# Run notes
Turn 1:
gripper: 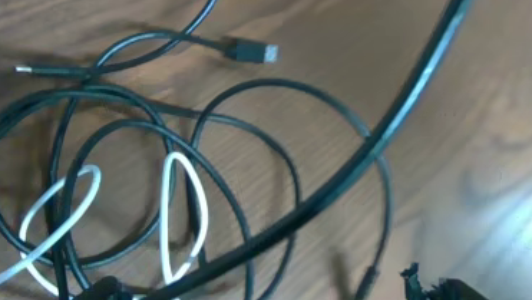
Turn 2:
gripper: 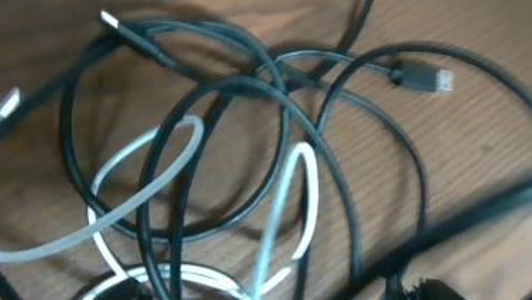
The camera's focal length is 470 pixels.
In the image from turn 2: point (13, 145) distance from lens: 18.8cm.
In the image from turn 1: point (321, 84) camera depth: 35.4cm.
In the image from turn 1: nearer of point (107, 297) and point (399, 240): Point (107, 297).
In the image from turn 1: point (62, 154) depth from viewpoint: 25.8cm.
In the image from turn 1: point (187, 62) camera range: 30.9cm.
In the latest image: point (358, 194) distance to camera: 23.8cm.
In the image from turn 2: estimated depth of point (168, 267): 20.1cm.
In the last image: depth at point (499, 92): 28.1cm.
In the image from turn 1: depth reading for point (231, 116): 31.0cm.
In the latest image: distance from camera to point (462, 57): 27.5cm.
